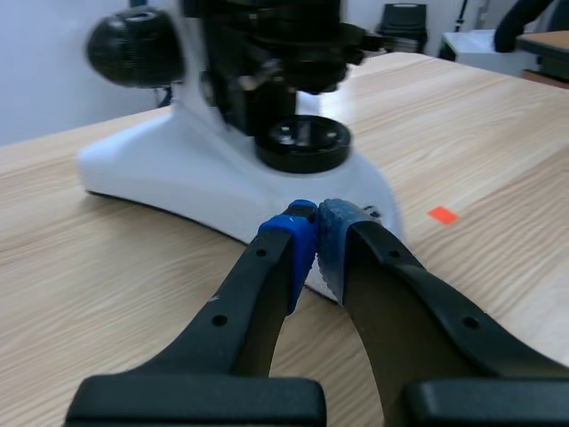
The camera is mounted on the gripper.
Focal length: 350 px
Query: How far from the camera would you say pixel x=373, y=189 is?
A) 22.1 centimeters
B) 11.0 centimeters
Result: A) 22.1 centimeters
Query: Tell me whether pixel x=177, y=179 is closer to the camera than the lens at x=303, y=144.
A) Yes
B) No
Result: B) No
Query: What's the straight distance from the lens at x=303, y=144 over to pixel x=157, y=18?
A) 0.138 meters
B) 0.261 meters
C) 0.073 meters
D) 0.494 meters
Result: A) 0.138 meters
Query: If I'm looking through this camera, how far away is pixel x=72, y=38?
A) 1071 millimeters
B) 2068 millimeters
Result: A) 1071 millimeters
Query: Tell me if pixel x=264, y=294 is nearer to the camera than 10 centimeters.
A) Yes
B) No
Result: A) Yes
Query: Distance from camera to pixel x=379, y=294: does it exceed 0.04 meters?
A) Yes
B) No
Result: A) Yes
